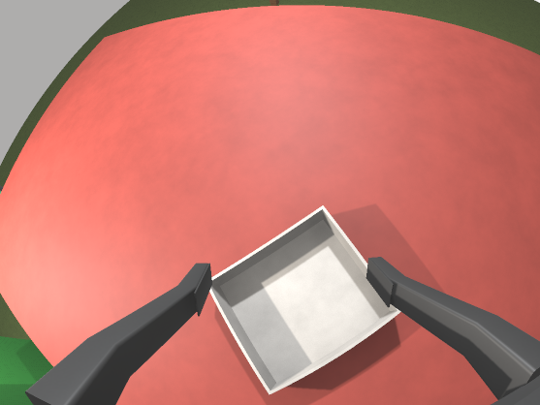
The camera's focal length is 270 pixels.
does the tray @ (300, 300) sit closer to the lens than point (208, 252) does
yes
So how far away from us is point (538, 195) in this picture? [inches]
10.0 inches
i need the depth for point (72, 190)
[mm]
446 millimetres
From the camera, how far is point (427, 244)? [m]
0.278 metres
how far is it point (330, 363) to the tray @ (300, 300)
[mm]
81 millimetres
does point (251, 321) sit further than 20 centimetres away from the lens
yes
